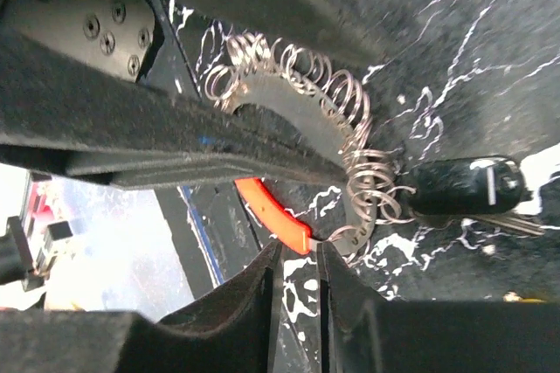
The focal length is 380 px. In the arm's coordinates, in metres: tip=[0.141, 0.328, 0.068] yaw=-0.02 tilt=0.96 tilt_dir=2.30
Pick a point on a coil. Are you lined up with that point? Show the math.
Coil: pixel (302, 66)
Spot straight below the gripper: (374, 221)
Gap right in the image ≈ -0.047 m
Gap up in the image ≈ 0.076 m
Image right, in the arm's axes = (cos(yaw), sin(yaw)) = (cos(-0.02), sin(-0.02)) = (1.000, -0.020)
Image up, in the arm's axes = (-sin(yaw), cos(yaw)) = (0.020, 1.000)
Move = gap right × image right + gap up × image up = -0.047 × (1.000, -0.020) + 0.076 × (0.020, 1.000) = (-0.045, 0.077) m
Target = tip + move = (0.141, 0.328) + (-0.045, 0.077) = (0.096, 0.405) m
Length of the move = √((-0.045)² + 0.077²) = 0.089 m
Lined up (within 0.02 m)? 0.089 ≥ 0.02, so no
